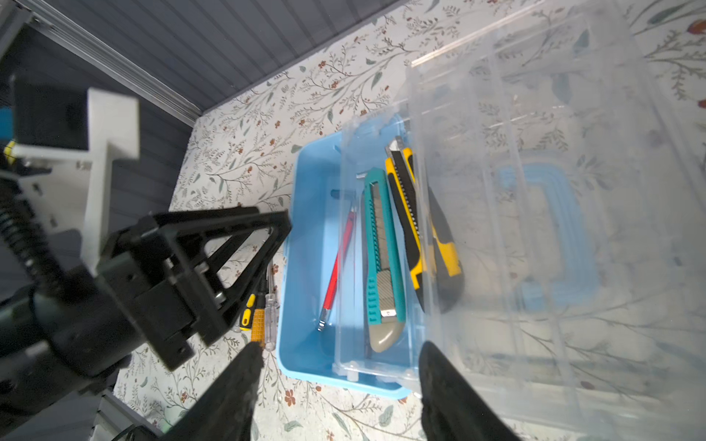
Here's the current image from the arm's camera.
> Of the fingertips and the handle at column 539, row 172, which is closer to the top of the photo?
The handle at column 539, row 172 is nearer the top of the photo than the fingertips.
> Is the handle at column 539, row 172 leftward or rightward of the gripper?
The handle at column 539, row 172? right.
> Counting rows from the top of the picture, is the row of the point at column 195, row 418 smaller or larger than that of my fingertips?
The row number is larger for the point at column 195, row 418.
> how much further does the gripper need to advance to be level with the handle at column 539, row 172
Around 0.179 meters forward.
